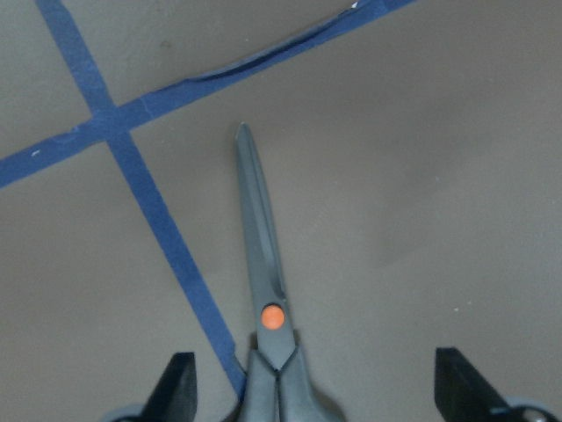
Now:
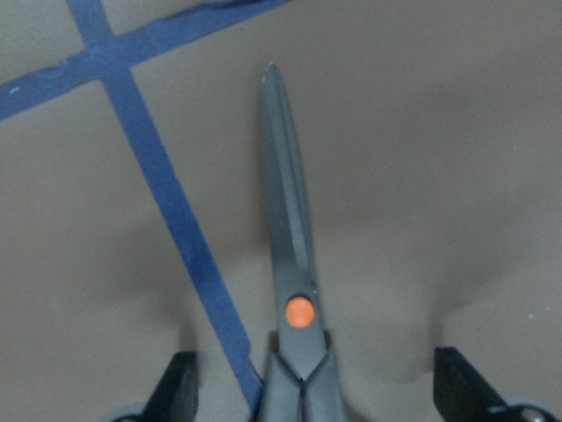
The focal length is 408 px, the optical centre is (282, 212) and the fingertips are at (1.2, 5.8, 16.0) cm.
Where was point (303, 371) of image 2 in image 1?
[277, 363]
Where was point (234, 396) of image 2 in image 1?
[223, 387]
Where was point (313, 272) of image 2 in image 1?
[283, 285]
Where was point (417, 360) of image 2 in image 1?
[368, 349]
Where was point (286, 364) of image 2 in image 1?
[264, 358]
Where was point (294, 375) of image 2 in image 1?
[271, 366]
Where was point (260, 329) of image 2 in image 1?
[242, 331]
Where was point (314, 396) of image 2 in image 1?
[287, 381]
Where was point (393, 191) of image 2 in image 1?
[345, 217]
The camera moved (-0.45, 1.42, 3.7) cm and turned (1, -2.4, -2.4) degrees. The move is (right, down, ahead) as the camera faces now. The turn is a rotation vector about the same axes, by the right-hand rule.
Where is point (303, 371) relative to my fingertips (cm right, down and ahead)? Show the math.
Same point in image 1: (277, 363)
Lens distortion: small
Without the rotation = (277, 363) rotated by (-1, 2.4, 2.4) degrees = (288, 371)
Shift in x = 288 − 303 = -15 px
Pixels from centre = 288 − 282 = 6 px
Depth = (focal length × move right − pixels from centre × move ahead) / shift = (408 × (-0.45) − 6 × 3.7) / (-15) = (-183.6 − 22.2) / (-15) = -205.8 / (-15) = 13.7 cm
Right of the camera = (x − centre x) × depth / focal length = (303 − 282) × 13.7 / 408 = 0.7 cm
Down from the camera = (y − centre y) × depth / focal length = (371 − 212) × 13.7 / 408 = 5.3 cm
From the fingertips = (right, down, depth) − fingertips = (0.7, 5.3, 13.7) − (1.2, 5.8, 16.0) = (-0.5, -0.5, -2.3) cm
Between the fingers? yes
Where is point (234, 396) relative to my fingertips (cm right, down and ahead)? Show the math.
Same point in image 1: (223, 387)
Lens distortion: small
Without the rotation = (223, 387) rotated by (-1, 2.4, 2.4) degrees = (233, 392)
Shift in y = 392 − 396 = -4 px, too small to triangulate
Depth by eye ≈ 15.0 cm
Right of the camera = (x − centre x) × depth / focal length = (234 − 282) × 15.0 / 408 = -1.8 cm
Down from the camera = (y − centre y) × depth / focal length = (396 − 212) × 15.0 / 408 = 6.8 cm
From the fingertips = (right, down, depth) − fingertips = (-1.8, 6.8, 15.0) − (1.2, 5.8, 16.0) = (-3.0, 1.0, -1.0) cm
Between the fingers? maybe
